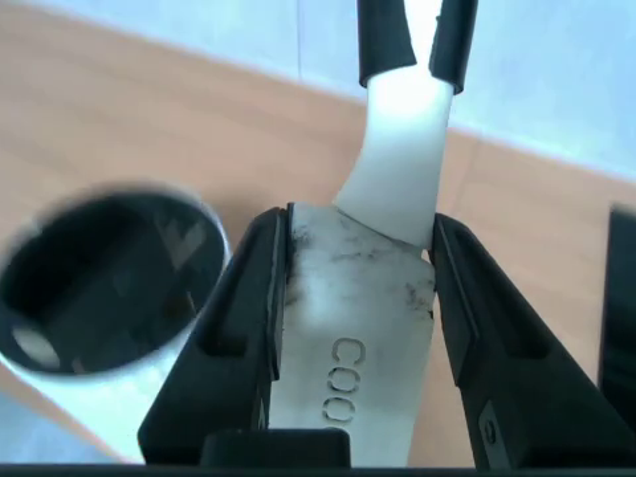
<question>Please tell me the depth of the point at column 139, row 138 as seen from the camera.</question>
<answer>Roughly 65.8 cm from the viewpoint.</answer>
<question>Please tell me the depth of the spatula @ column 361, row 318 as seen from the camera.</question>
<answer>Roughly 12.0 cm from the viewpoint.</answer>
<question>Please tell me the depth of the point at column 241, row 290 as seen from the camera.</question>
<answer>Roughly 9.6 cm from the viewpoint.</answer>
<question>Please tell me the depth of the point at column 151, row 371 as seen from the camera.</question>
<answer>Roughly 24.2 cm from the viewpoint.</answer>
